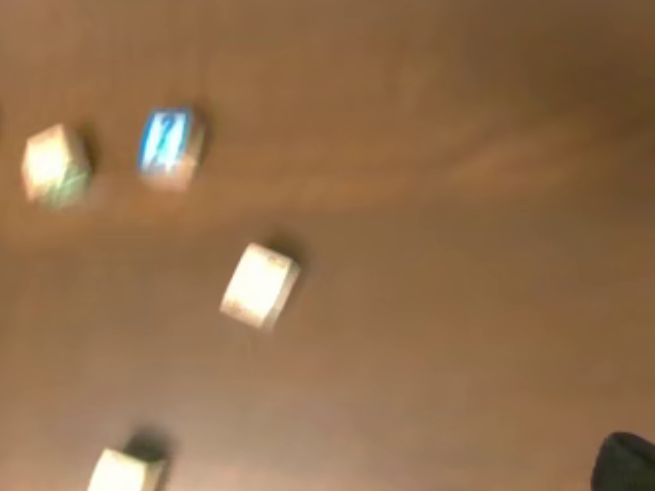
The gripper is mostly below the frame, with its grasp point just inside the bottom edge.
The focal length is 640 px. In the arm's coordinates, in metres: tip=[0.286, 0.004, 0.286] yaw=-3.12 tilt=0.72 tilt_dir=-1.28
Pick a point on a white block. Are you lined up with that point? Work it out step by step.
White block: pixel (126, 476)
Where the gripper would land if lowered vertically: (387, 435)
Offset right in the image: about -0.151 m
Offset up in the image: about -0.026 m
Image right, in the arm's axes = (cos(yaw), sin(yaw)) = (cos(-3.12), sin(-3.12)) = (-1.000, -0.022)
Image up, in the arm's axes = (-sin(yaw), cos(yaw)) = (0.022, -1.000)
Move = offset right * image right + offset up * image up = -0.151 * (-1.000, -0.022) + (-0.026) * (0.022, -1.000) = (0.150, 0.029) m
Goal = tip + move = (0.286, 0.004) + (0.150, 0.029) = (0.436, 0.033) m
Distance to move = sqrt(0.150^2 + 0.029^2) = 0.153 m
Lined up (within 0.02 m)? 0.153 >= 0.02, so no
